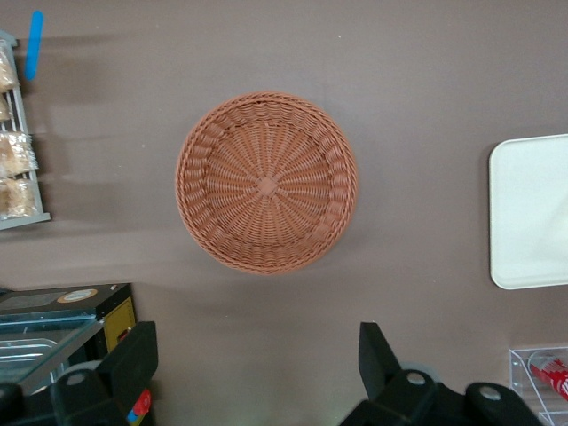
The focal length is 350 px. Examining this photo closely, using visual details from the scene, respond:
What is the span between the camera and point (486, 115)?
1.894 ft

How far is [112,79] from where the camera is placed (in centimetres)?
58.7

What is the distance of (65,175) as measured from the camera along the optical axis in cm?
61.6

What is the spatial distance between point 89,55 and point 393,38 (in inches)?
20.19

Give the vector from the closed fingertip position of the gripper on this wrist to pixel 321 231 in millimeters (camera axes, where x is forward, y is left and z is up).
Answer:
(424, -72, 29)

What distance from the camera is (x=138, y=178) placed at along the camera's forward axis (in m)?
0.613

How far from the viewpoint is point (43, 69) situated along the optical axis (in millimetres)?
588

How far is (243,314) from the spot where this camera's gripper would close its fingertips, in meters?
0.506

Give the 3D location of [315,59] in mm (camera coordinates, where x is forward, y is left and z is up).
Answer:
(571, -48, 264)

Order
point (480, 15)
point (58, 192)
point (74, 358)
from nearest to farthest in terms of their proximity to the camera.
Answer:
point (74, 358) → point (480, 15) → point (58, 192)

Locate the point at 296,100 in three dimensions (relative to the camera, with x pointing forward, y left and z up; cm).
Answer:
(53.4, -1.6, 18.1)

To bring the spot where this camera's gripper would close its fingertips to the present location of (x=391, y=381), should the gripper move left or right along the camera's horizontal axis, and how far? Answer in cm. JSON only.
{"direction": "right", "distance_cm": 4.4}

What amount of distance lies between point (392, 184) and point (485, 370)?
40.3 centimetres

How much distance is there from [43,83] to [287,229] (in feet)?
1.614

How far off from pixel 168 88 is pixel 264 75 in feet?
0.548

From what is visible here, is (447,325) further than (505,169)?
Yes

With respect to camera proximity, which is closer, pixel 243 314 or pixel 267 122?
pixel 267 122

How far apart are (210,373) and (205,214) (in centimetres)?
31.8

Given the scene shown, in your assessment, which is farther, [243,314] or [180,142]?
[243,314]

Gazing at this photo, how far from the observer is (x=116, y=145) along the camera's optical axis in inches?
23.80

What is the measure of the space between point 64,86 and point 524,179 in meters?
0.812

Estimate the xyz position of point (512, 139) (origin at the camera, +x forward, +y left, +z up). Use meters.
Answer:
(0.581, -0.384, 0.132)

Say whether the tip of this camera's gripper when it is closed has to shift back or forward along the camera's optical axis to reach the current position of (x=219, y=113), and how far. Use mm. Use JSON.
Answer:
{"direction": "forward", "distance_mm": 382}

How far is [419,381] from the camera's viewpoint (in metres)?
0.102

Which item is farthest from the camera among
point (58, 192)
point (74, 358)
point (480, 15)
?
point (58, 192)

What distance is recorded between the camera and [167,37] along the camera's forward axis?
1.882ft

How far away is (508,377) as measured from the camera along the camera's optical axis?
2.139ft
